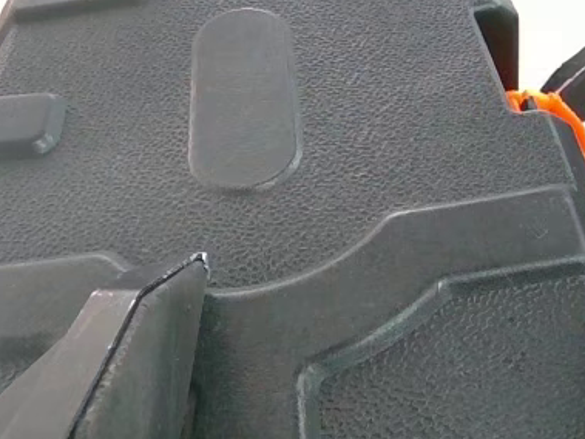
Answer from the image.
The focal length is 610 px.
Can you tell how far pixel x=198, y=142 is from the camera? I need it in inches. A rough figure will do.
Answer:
Approx. 5 inches
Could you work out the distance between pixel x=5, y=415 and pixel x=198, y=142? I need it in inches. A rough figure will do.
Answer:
Approx. 3 inches
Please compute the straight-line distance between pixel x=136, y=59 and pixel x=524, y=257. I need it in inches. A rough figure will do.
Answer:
Approx. 4 inches
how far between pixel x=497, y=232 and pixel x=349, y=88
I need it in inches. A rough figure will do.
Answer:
Approx. 2 inches
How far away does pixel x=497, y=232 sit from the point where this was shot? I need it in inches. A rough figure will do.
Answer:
Approx. 4 inches
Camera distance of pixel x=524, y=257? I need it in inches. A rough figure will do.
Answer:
Approx. 4 inches
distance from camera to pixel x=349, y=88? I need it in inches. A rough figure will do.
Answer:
Approx. 5 inches
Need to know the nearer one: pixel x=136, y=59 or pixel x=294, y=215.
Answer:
Pixel x=294, y=215
